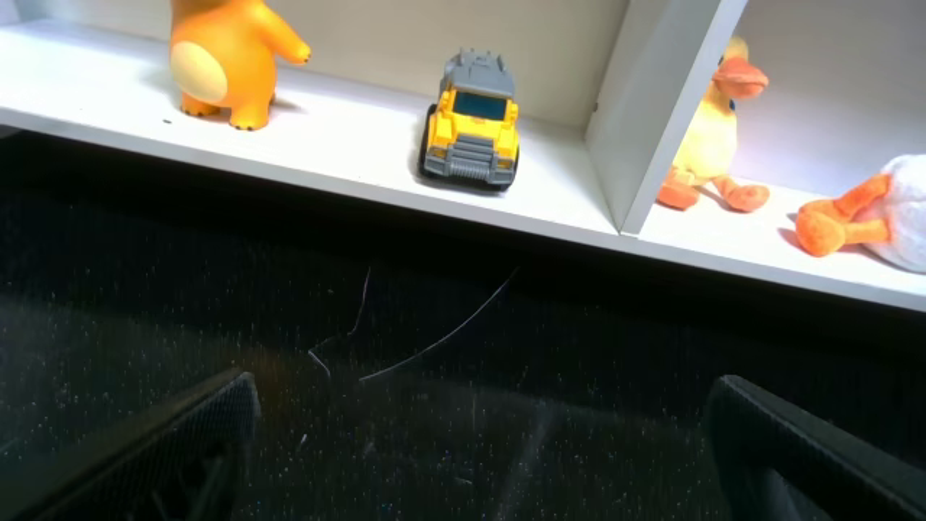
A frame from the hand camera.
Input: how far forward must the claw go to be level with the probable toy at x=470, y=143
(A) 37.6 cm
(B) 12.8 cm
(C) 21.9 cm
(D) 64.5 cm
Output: C
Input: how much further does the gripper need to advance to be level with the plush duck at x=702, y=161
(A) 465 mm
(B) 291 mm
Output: B
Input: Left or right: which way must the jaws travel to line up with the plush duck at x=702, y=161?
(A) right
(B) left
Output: A
